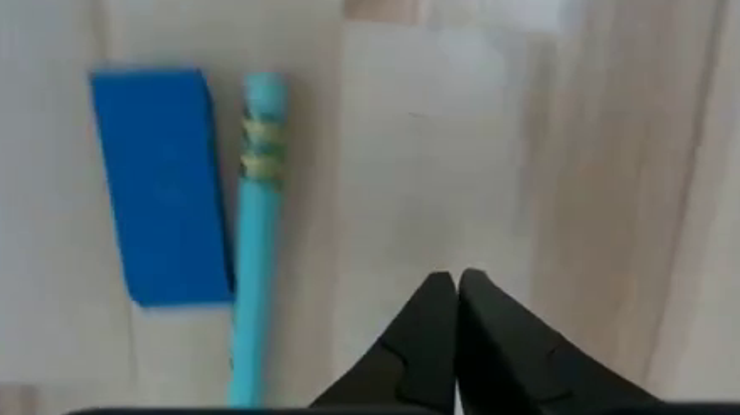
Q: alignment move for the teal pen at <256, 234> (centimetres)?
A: 3.9 cm to the left / 1.2 cm up
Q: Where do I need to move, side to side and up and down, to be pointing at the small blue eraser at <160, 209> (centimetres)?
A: 5.6 cm to the left / 1.8 cm up
